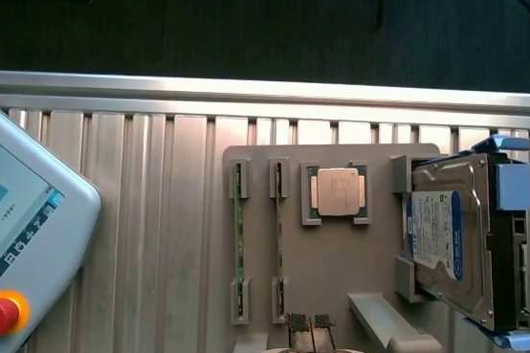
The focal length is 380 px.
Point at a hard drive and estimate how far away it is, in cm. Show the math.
Position in the image: (465, 225)
Edges: (465, 315), (468, 155)
Span in pixels = √((468 - 465)² + (315 - 155)²) = 160 px
True span ≈ 10.1 cm
Distance from the camera = focal length × true span / span in pixels = 380 × 10.1 / 160 = 24.0 cm
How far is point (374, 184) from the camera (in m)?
0.36
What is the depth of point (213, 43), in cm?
120.3
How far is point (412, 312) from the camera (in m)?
0.35
